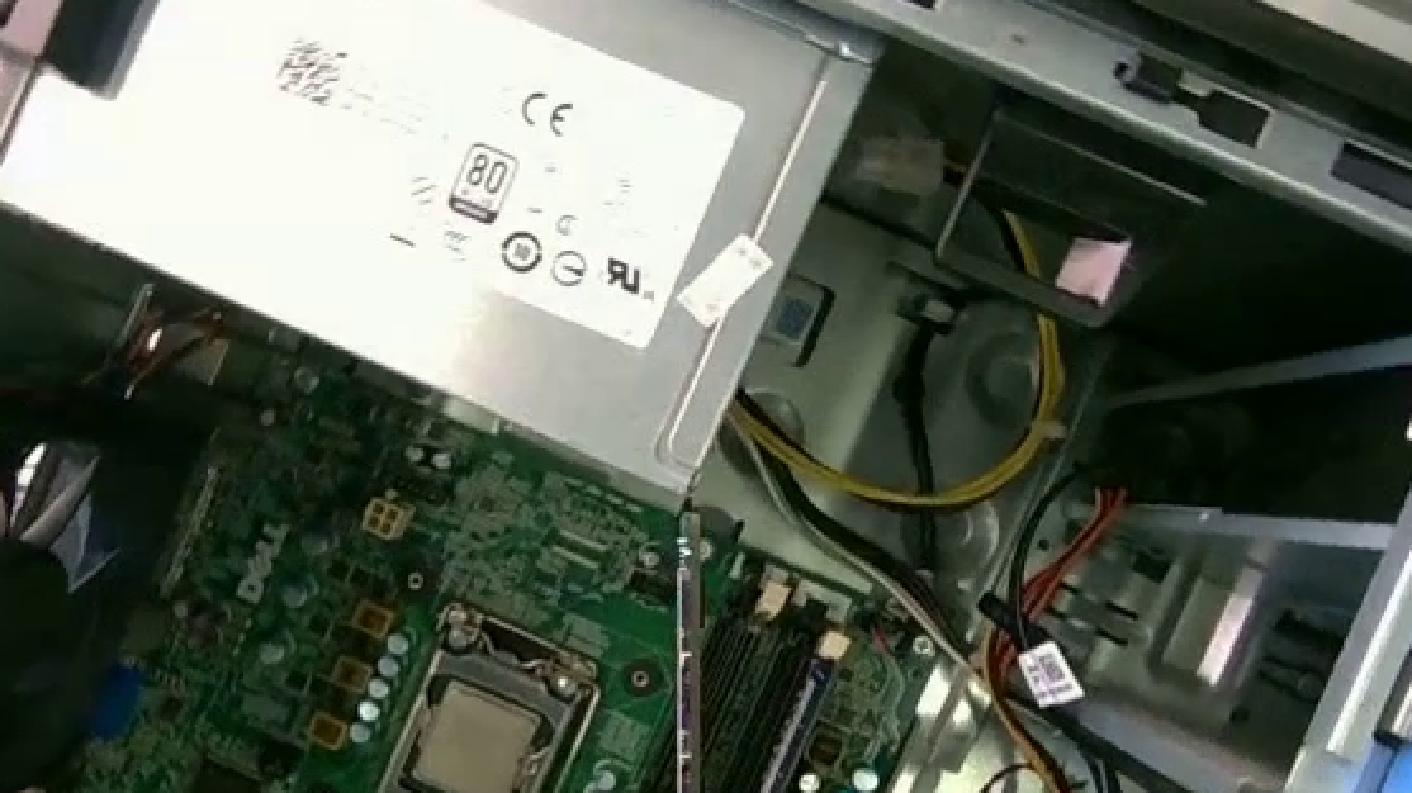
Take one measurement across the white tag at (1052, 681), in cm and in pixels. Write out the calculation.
Actual size: about 1.4 cm
Edge pixels: (1036, 646), (1062, 703)
Size in pixels = sqrt((1062 - 1036)^2 + (703 - 646)^2) = 63 px
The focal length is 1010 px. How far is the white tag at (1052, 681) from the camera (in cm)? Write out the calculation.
Depth = focal length * actual size / size in pixels = 1010 * 1.4 / 63 = 22.4 cm
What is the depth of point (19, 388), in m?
0.218
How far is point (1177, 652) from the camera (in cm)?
30.6
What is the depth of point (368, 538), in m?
0.308
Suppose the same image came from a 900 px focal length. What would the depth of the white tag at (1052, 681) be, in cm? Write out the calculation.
Depth = focal length * actual size / size in pixels = 900 * 1.4 / 63 = 20.0 cm
